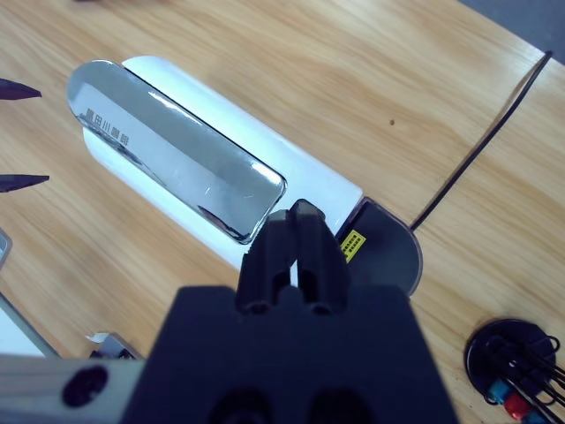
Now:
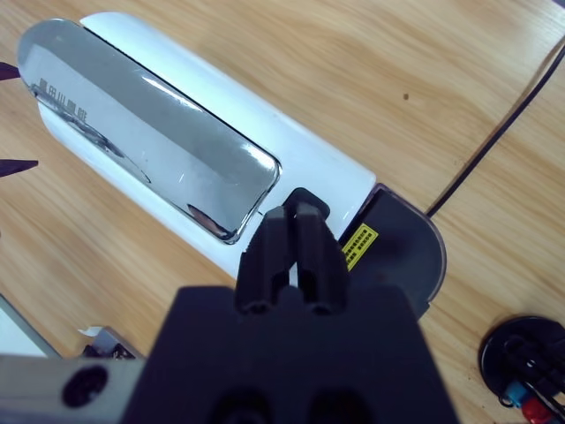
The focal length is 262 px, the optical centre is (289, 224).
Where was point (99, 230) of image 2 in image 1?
[110, 241]
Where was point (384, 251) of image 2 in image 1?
[371, 253]
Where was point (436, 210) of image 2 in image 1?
[421, 222]
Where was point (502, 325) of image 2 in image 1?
[485, 327]
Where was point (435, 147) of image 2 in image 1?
[419, 166]
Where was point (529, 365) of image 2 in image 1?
[511, 365]
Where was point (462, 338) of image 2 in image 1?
[448, 340]
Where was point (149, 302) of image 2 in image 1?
[154, 308]
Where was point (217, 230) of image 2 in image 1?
[233, 234]
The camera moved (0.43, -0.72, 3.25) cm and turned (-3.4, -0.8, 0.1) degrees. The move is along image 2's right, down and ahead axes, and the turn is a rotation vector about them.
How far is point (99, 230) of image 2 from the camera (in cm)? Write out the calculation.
In image 1: (110, 241)
Lens distortion: small
Without the rotation = (110, 241) rotated by (3.4, 0.8, -0.1) degrees = (116, 226)
Shift in x = 116 - 99 = 17 px
Pixels from centre = 116 - 289 = -173 px
Depth = (focal length · move right - pixels from centre · move ahead) / shift = (262 · 0.43 - (-173) · 3.25) / 17 = (112.66 - (-562.25)) / 17 = 674.91 / 17 = 39.7 cm
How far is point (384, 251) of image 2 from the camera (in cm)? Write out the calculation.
In image 1: (371, 253)
Lens distortion: small
Without the rotation = (371, 253) rotated by (3.4, 0.8, -0.1) degrees = (375, 237)
Shift in y = 237 - 251 = -14 px
Pixels from centre = 237 - 224 = 13 px
Depth = (focal length · move down - pixels from centre · move ahead) / shift = (262 · (-0.72) - 13 · 3.25) / (-14) = (-188.64 - 42.25) / (-14) = -230.89 / (-14) = 16.5 cm
